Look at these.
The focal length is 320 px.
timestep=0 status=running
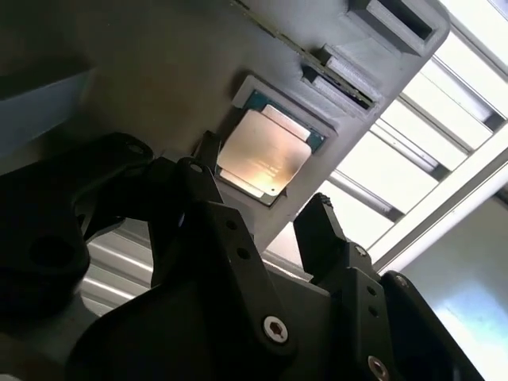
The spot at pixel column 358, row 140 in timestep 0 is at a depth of 182 mm.
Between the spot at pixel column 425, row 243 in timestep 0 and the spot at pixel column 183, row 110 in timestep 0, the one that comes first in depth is the spot at pixel column 183, row 110 in timestep 0.
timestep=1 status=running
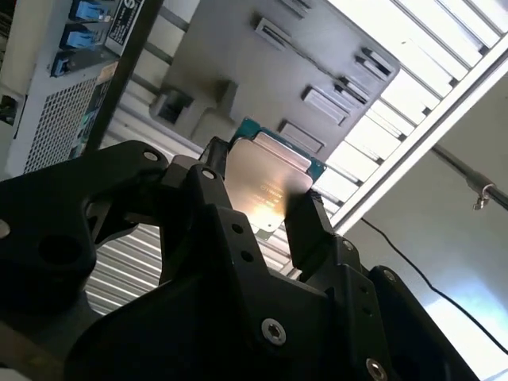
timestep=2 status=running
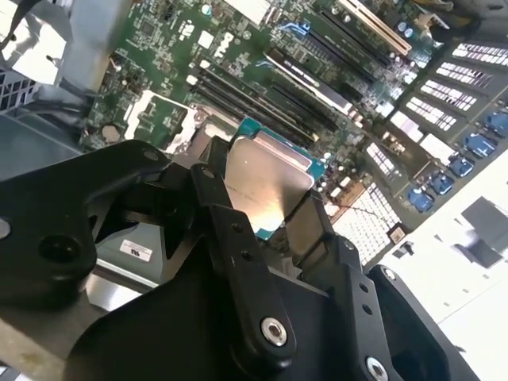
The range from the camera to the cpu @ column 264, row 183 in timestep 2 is 142 mm.
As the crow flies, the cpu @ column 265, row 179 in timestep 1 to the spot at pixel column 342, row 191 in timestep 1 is 317 mm.
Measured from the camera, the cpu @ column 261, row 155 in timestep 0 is 170 mm away.
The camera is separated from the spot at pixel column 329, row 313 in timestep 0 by 85 mm.
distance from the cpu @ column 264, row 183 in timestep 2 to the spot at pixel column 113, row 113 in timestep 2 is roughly 284 mm
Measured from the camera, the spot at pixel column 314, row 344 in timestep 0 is 72 mm away.
